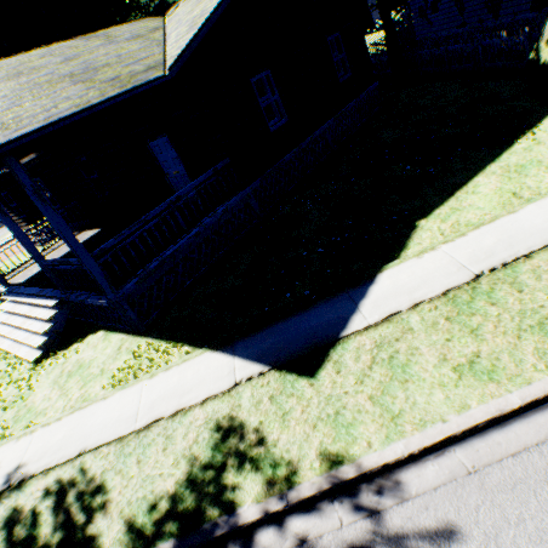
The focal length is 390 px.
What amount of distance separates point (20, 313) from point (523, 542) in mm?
12559

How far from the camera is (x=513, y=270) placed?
18.3ft

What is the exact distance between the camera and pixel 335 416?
471 cm

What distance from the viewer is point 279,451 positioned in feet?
15.1

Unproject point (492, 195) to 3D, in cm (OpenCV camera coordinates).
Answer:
(432, -153, 769)

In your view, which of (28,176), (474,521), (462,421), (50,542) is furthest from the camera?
(28,176)

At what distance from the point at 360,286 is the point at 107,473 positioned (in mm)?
4869

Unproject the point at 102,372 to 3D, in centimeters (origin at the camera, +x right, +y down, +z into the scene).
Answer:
(-360, 209, 811)

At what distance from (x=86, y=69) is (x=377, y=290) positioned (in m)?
8.70

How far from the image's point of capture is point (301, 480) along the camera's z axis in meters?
4.19

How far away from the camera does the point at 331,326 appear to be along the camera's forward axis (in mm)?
6183

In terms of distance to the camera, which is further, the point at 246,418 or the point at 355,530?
the point at 246,418

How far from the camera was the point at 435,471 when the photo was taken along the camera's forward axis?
3.83 meters

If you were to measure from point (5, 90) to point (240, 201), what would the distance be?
19.6 feet

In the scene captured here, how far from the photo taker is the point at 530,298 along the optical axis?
16.5 ft

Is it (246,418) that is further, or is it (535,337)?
(246,418)

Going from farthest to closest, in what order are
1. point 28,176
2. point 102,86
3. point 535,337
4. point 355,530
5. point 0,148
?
point 102,86 → point 28,176 → point 0,148 → point 535,337 → point 355,530

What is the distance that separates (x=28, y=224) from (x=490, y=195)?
24077 mm

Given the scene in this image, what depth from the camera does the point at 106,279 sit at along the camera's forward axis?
828 centimetres

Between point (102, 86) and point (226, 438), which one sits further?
point (102, 86)

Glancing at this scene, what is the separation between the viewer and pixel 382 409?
453 centimetres

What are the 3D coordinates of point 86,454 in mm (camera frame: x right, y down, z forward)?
(-2929, 2826, 6002)

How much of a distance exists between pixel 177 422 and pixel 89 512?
5.00ft
